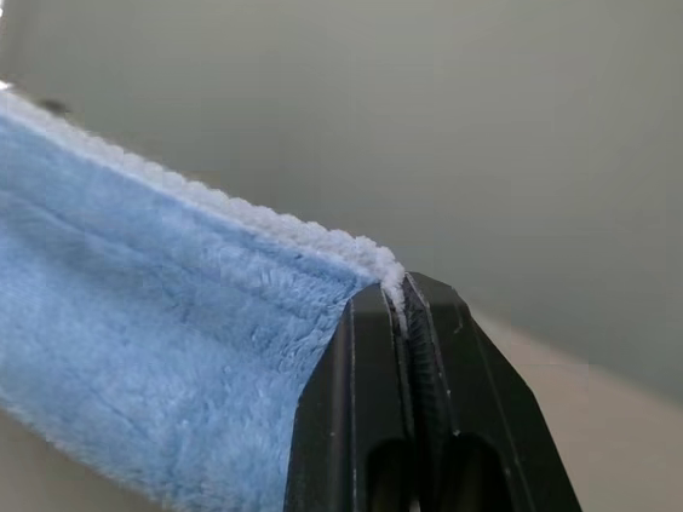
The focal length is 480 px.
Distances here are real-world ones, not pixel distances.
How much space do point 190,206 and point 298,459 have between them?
66 millimetres

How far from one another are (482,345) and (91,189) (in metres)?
0.100

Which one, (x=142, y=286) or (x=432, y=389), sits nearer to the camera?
(x=432, y=389)

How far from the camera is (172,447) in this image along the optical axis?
0.316 feet

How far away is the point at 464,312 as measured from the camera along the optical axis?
0.253ft

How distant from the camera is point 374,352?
0.227 feet

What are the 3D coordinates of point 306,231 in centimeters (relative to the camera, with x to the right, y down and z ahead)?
(-0.7, -0.5, 10.3)

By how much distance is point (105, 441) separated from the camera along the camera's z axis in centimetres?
10.3

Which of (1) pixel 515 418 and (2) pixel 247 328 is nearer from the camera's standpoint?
(1) pixel 515 418

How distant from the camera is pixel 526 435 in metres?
0.061

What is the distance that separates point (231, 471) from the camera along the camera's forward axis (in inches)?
3.59

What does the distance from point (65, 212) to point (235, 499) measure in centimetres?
8.3

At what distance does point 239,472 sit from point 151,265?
0.168 ft

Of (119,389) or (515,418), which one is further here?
(119,389)

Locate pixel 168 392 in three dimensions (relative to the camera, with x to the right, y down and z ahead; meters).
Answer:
(-0.037, 0.029, 0.102)

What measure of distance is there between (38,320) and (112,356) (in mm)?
25

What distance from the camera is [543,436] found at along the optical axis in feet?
0.202

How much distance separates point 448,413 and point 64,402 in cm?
9.1

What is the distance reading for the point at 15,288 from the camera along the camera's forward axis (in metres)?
0.122

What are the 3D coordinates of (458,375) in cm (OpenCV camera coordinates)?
(1.6, 1.7, 6.6)

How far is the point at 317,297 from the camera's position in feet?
0.317
